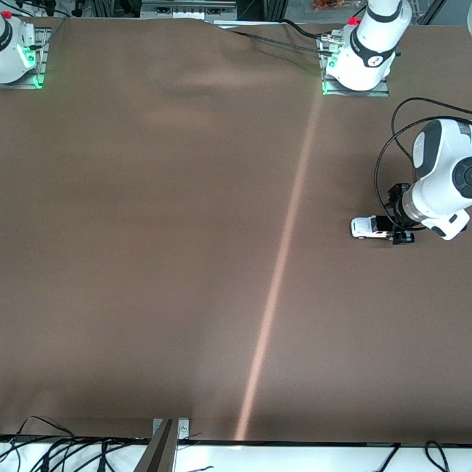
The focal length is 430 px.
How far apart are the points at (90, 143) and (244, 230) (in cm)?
48.7
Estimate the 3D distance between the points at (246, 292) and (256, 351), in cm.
14.2
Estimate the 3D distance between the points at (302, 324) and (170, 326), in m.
0.318
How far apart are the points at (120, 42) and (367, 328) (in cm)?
105.5
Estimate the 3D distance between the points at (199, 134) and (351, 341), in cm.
66.7
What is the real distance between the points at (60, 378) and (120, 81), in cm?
83.2
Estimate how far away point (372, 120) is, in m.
1.212
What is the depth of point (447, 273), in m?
1.074
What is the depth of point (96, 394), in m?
0.986
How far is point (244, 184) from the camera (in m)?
1.154
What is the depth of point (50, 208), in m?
1.135
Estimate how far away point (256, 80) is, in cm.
124.7
